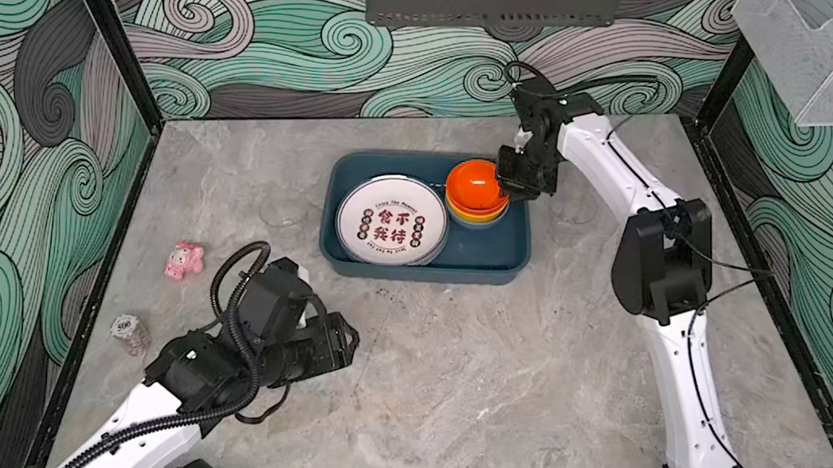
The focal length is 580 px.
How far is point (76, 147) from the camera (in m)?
0.999
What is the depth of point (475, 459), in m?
0.814
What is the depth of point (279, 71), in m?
1.219
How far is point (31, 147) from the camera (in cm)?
88.0
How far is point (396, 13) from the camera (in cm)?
107.0
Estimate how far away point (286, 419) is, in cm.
84.7
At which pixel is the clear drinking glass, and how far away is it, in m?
(285, 214), 1.053 m
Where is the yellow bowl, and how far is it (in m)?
(469, 220), 1.030 m
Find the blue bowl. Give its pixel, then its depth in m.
(461, 222), 1.030 m
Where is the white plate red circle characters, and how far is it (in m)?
(394, 220), 1.044 m
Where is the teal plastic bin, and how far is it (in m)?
(385, 214), 1.057 m
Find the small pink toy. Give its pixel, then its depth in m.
(186, 257), 0.985 m
